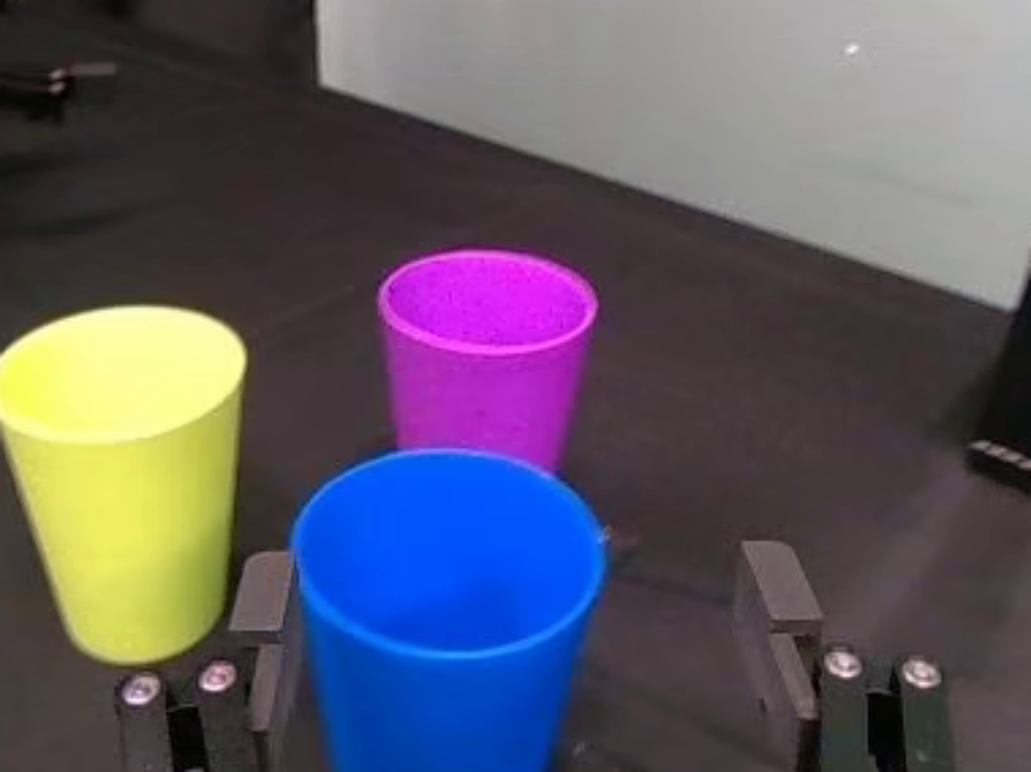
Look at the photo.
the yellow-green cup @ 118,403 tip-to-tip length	9.4 cm
